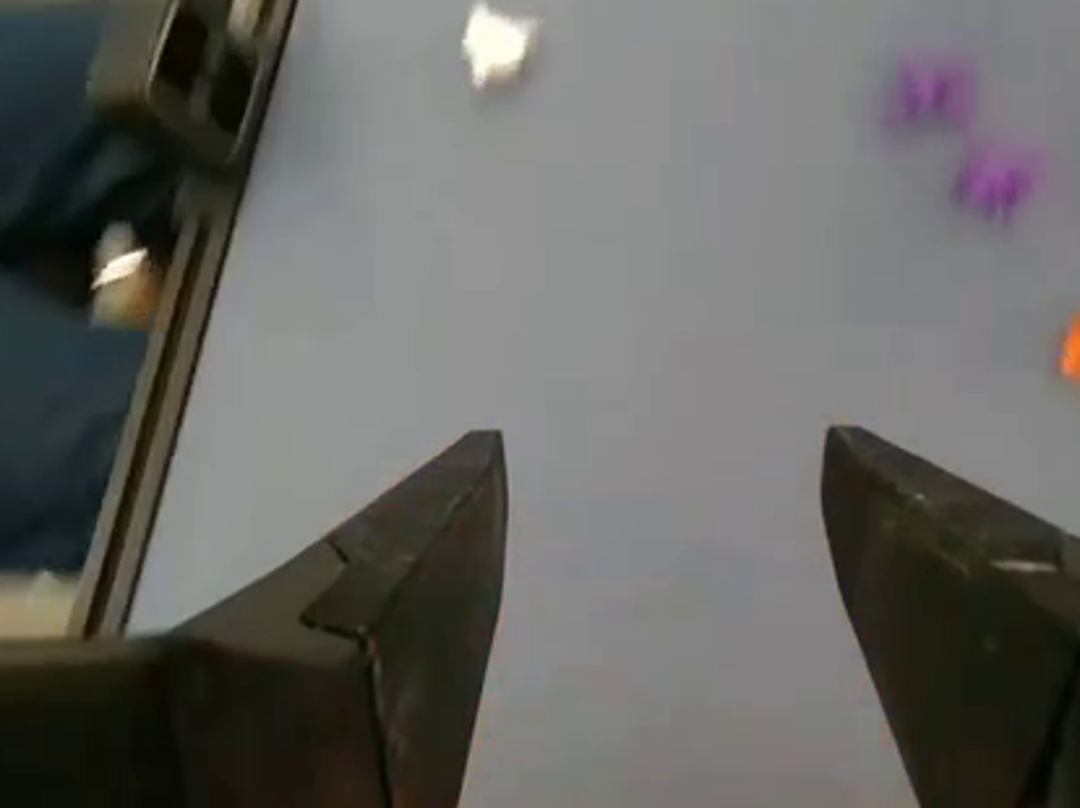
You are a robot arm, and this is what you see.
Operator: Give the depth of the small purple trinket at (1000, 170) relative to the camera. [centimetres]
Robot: 25.2 cm.
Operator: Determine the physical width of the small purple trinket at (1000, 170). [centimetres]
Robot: 1.9 cm.
